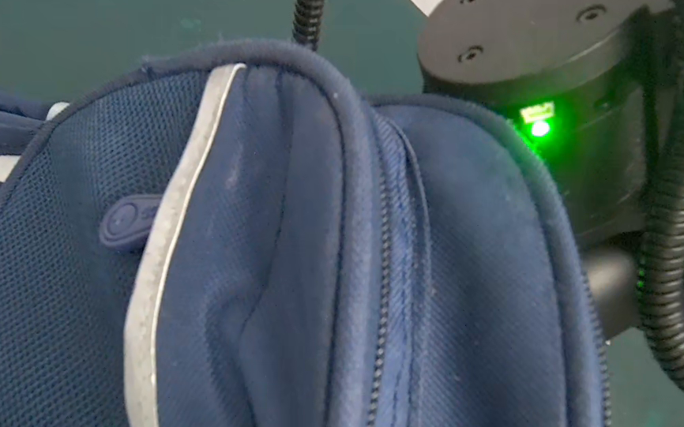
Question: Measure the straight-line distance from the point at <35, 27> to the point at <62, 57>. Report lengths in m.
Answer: 0.033 metres

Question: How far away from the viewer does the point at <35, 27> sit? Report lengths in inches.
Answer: 16.5 inches

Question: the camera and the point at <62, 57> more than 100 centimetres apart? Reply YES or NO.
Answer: NO

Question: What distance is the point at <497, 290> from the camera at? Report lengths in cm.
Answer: 9.9 centimetres

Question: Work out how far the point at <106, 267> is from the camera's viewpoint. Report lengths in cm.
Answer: 12.7 centimetres

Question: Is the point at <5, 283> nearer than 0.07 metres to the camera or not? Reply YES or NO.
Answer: NO

